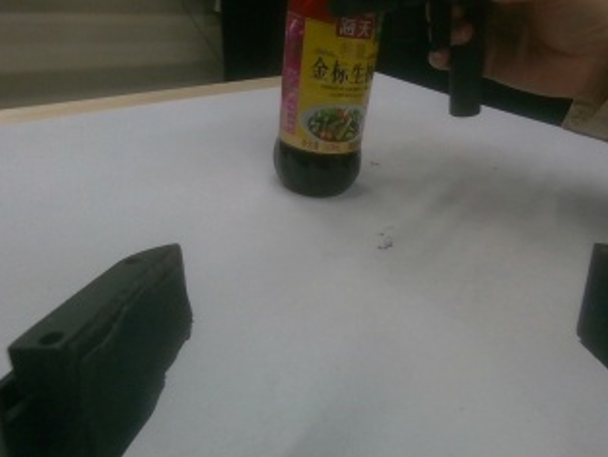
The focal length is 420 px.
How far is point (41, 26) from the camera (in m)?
1.249
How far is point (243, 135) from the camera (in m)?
0.392
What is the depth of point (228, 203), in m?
0.285
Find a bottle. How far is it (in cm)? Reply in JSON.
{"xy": [329, 53], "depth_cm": 25.1}
